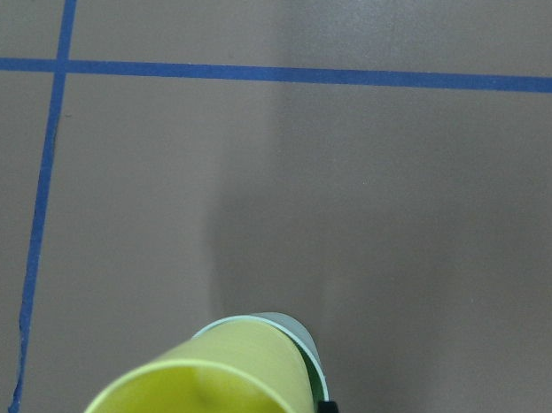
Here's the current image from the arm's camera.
Operator: What's the distance to point 443,308 from the camera position?
Robot: Roughly 26.2 centimetres.
Operator: Estimate depth: point 362,360.
Robot: Roughly 26.7 centimetres.
Operator: Check if point 86,103 is closer to camera than point 237,363.
Robot: No.
Operator: Give the depth of point 151,166 relative to the camera.
Robot: Roughly 29.4 centimetres.
Operator: What is the depth value of point 306,308?
Robot: Roughly 27.3 centimetres.
